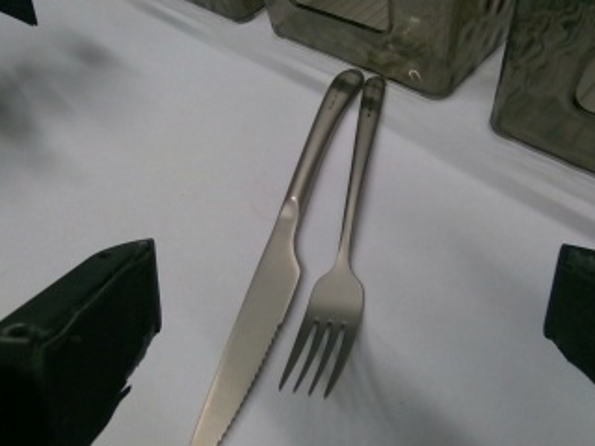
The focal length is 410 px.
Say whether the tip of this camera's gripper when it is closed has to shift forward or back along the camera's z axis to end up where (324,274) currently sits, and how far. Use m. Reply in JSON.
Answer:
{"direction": "forward", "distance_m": 0.070}

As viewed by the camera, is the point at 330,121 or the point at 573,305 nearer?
the point at 573,305

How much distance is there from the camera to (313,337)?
167 mm

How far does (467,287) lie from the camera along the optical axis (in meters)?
0.165

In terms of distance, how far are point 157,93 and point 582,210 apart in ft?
0.883

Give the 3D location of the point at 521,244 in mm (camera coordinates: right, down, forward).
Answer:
(96, 9, 169)

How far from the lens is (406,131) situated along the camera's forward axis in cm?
22.0

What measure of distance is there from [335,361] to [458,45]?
16.8 cm

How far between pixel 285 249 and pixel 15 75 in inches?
12.55

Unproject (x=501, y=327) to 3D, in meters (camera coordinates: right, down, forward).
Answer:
(0.079, 0.041, 0.153)

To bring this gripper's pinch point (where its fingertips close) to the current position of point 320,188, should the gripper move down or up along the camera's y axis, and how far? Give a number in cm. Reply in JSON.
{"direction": "up", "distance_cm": 2.4}

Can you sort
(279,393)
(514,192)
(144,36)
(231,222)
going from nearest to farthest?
(279,393) → (514,192) → (231,222) → (144,36)

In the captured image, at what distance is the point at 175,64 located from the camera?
12.12 inches

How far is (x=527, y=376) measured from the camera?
142mm

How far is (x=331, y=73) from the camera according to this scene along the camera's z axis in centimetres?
26.0

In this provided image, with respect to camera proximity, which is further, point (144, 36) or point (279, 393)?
point (144, 36)

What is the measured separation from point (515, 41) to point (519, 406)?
0.466ft

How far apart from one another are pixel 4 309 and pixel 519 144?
0.277 metres

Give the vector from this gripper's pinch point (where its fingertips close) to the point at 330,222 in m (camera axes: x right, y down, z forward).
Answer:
(0.004, -0.007, 0.086)

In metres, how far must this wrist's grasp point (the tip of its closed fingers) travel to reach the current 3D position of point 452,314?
0.075

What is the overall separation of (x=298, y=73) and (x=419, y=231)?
0.144 metres

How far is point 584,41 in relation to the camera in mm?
145

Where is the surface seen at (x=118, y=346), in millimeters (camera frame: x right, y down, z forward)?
(-31, 22, 72)

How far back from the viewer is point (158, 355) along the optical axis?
178 mm

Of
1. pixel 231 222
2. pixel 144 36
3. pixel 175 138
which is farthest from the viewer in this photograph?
pixel 144 36

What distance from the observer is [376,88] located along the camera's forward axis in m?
0.237

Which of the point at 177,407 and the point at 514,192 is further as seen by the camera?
the point at 514,192
